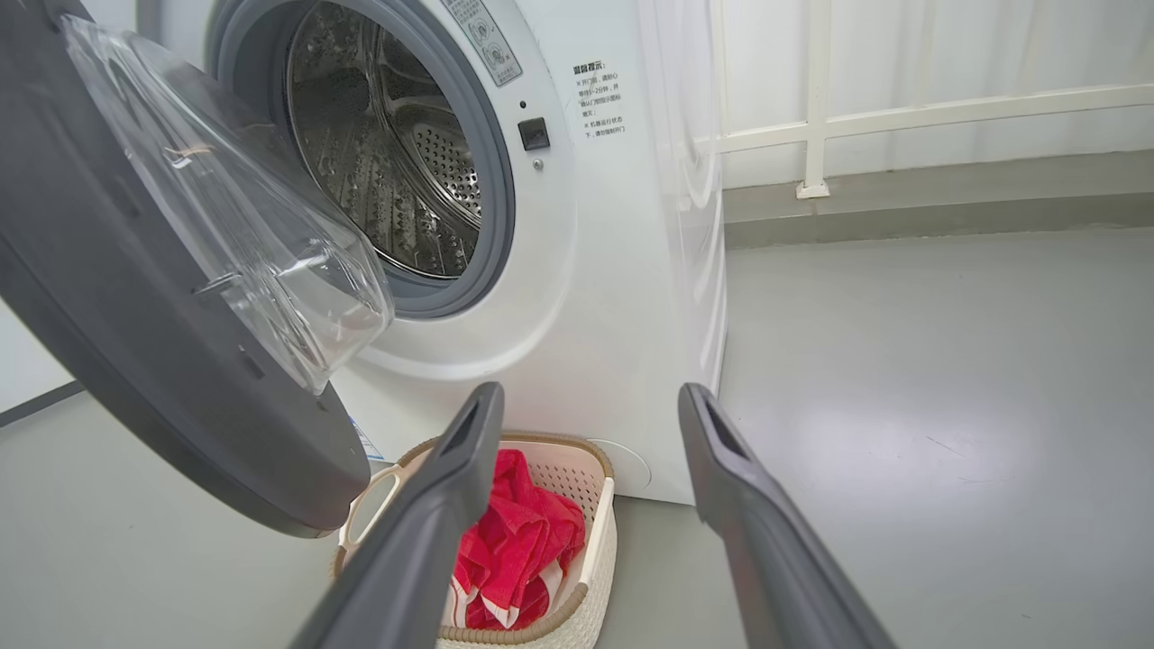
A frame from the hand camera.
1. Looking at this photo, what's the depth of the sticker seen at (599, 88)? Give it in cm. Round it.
~31 cm
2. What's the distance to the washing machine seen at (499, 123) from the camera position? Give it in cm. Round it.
~37 cm
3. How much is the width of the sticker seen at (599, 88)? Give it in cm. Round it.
~3 cm
